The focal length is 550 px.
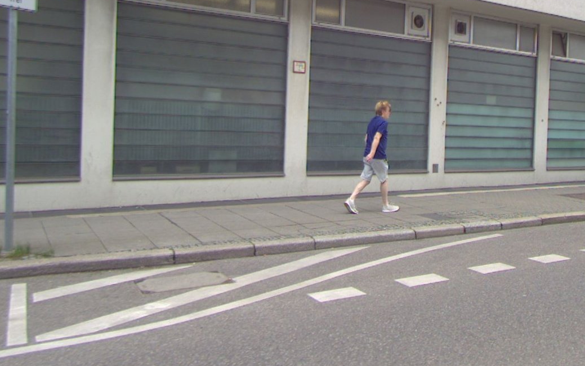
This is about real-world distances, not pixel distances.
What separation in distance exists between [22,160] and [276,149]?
4.05 metres

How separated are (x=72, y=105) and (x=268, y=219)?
133 inches

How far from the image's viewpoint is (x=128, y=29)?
8568 mm

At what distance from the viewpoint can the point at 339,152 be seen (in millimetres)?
10948

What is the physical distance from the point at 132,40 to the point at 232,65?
1.68 m

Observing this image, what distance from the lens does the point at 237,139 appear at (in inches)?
387

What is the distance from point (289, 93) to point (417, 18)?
345 centimetres

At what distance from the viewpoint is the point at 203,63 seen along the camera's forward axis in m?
9.19

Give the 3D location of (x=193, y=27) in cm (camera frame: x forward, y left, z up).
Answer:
(902, 161, 244)

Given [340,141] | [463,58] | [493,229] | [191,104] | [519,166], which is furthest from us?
[519,166]

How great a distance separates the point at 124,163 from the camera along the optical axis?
8.89 meters

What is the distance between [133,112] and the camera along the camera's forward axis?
29.2 ft

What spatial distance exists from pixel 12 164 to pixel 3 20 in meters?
1.97

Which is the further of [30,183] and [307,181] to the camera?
[307,181]

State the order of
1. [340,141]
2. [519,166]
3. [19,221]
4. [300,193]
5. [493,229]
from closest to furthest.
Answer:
[19,221] → [493,229] → [300,193] → [340,141] → [519,166]

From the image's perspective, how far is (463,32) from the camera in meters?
11.7

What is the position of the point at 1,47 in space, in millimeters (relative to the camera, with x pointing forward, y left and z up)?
(7872, 4036, 1816)

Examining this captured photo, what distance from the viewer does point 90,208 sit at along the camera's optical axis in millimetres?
8243

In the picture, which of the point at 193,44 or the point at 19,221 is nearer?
the point at 19,221

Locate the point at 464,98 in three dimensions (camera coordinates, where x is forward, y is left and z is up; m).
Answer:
(12.05, -3.86, 1.79)

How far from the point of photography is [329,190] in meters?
10.4

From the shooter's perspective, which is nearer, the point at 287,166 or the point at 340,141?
the point at 287,166

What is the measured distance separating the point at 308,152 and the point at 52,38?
4669 mm
